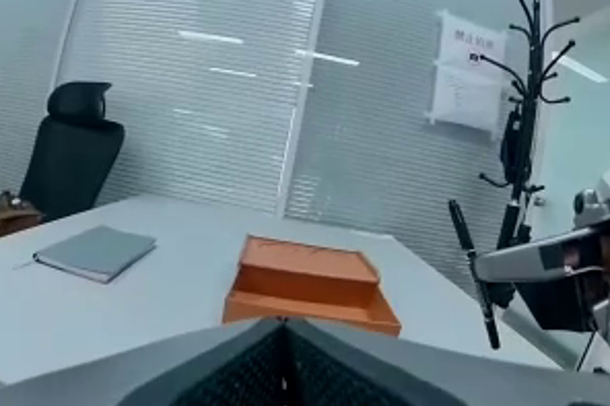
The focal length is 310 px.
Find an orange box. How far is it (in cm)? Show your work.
Position in the image: (281, 279)
Endpoints: (236, 279), (380, 290)
Span in pixels = sqrt((380 - 236)**2 + (290 - 279)**2) = 144 px
True span ~ 24.9 cm
Distance from the camera = focal length * true span / span in pixels = 310 * 24.9 / 144 = 53.6 cm
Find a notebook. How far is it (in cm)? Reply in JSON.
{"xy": [99, 252], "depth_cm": 52.2}
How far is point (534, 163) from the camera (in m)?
1.218
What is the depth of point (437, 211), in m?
1.237
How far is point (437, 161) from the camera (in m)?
1.229
